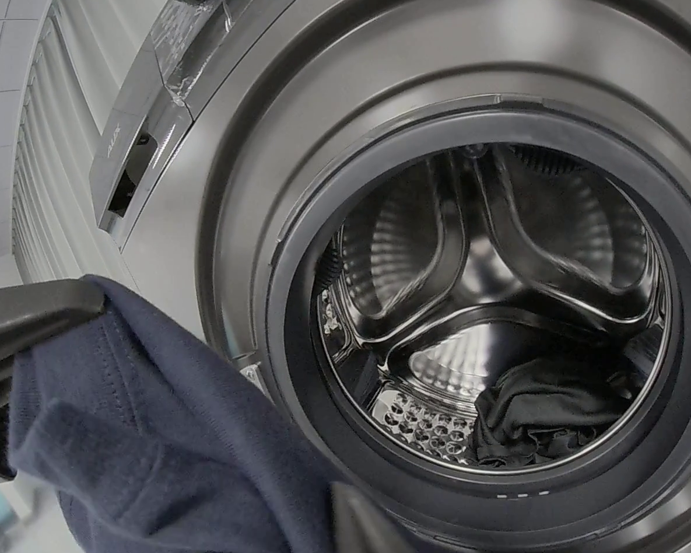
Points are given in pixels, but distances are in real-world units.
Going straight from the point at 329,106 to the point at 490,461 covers 0.37 meters.
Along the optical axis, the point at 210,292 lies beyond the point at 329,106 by 0.09 meters.
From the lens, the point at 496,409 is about 0.32 meters away.
